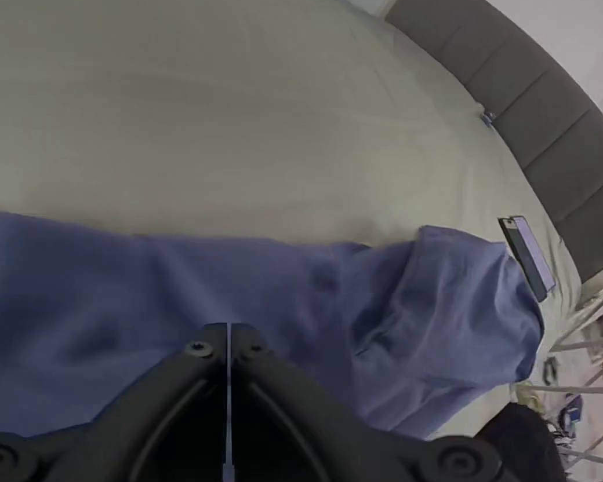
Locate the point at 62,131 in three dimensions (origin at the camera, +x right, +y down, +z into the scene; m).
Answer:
(-0.141, -0.062, 0.151)

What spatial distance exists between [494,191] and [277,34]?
49.0cm

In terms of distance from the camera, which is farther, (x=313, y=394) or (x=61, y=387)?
(x=61, y=387)

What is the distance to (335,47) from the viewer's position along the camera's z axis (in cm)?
49.0

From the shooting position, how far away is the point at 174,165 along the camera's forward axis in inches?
7.54

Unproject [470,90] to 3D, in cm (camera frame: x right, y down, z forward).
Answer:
(52.4, -41.5, 84.3)

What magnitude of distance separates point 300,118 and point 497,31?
0.876m

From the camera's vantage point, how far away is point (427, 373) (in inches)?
7.99

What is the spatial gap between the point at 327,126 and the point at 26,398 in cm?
32.8

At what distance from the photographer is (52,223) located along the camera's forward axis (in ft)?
0.382

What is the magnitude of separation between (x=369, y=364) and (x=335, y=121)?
25.0 centimetres

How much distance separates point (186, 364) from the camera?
0.270 ft

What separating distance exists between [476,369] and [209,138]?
0.262 metres

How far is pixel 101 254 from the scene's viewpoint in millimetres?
126

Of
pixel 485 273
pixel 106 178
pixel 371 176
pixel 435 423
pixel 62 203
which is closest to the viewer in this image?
pixel 62 203

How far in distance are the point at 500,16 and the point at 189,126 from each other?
1.027 metres

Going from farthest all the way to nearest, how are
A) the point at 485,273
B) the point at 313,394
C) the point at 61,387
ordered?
the point at 485,273, the point at 61,387, the point at 313,394

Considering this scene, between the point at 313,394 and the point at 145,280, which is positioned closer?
the point at 313,394

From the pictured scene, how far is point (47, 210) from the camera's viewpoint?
0.427 ft

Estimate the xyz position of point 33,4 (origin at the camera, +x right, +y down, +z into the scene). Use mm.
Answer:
(-233, -207, 169)

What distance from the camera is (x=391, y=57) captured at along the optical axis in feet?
2.173

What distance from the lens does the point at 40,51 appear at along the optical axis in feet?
0.523

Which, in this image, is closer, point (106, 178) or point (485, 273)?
point (106, 178)
